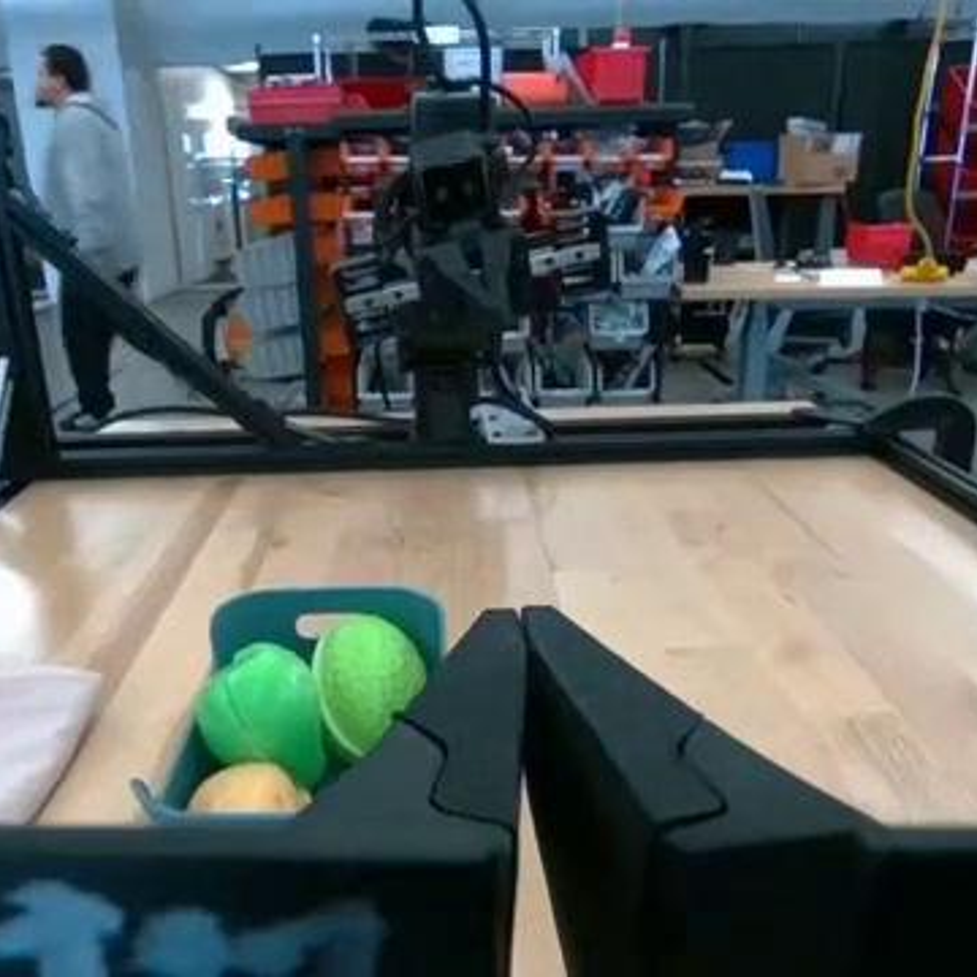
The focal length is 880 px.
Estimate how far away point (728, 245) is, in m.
3.290
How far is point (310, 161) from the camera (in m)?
2.250
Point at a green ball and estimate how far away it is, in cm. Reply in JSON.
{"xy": [259, 717], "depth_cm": 32.7}
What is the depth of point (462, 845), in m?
0.035
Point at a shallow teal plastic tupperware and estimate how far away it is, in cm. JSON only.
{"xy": [259, 614], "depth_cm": 39.1}
